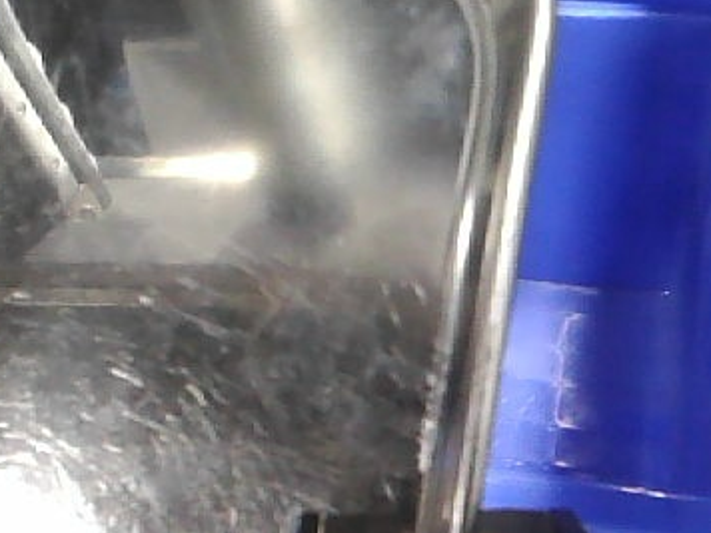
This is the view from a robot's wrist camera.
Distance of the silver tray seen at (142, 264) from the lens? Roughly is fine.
18 centimeters.

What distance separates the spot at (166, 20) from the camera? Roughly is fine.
18 centimeters.

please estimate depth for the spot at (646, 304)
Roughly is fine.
59 centimeters.

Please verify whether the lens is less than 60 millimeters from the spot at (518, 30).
Nope.

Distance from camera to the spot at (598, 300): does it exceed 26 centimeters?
Yep.

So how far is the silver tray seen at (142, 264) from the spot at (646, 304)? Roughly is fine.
47 centimeters.

